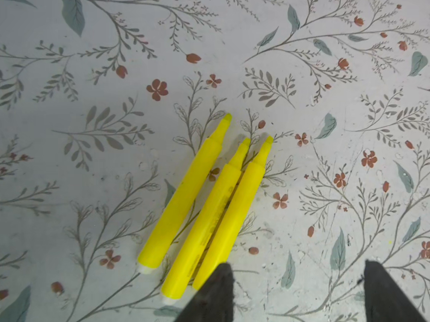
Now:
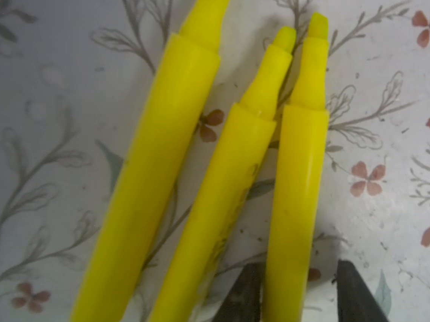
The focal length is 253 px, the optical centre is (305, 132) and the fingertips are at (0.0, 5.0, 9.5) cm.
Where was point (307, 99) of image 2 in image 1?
[259, 161]
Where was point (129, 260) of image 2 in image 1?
[166, 240]
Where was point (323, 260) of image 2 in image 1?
[260, 242]
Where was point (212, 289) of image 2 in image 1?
[203, 258]
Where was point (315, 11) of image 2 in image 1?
[258, 133]
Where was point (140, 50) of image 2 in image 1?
[190, 144]
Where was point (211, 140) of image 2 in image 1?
[213, 180]
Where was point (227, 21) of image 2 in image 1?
[226, 135]
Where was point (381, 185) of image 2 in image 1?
[286, 203]
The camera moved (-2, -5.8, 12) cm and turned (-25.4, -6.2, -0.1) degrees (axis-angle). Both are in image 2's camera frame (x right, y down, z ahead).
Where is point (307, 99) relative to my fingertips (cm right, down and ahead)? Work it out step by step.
Same point in image 1: (259, 161)
Lens distortion: small, but non-square pixels can throw off triangulation
Estimated depth ≈ 7.5 cm
Right of the camera = (x - centre x) * depth / focal length = (307 - 305) * 7.5 / 253 = 0.1 cm
Down from the camera = (y - centre y) * depth / focal length = (99 - 132) * 7.5 / 253 = -1.0 cm
Offset = (right, down, depth) - fingertips = (0.1, -1.0, 7.5) - (0.0, 5.0, 9.5) = (0.1, -6.0, -2.0) cm
Between the fingers? no
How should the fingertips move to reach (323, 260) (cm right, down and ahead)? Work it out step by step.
Same point in image 1: (260, 242)
Lens distortion: small
With the camera's turn undone = (260, 242) rotated by (25.4, 6.2, 0.1) degrees = (291, 123)
Disparity in y = 123 - 260 = -137 px
Pixels from centre = 123 - 132 = -9 px
Depth = (focal length * move down - pixels from centre * move ahead) / disparity = (253 * (-5.8) - (-9) * 12) / (-137) = (-1467.4 - (-108)) / (-137) = -1359.4 / (-137) = 9.9 cm
Right of the camera ≈ 0.7 cm
Down from the camera ≈ 4.7 cm
Offset = (right, down, depth) - fingertips = (0.7, 4.7, 9.9) - (0.0, 5.0, 9.5) = (0.7, -0.3, 0.4) cm
Between the fingers? maybe
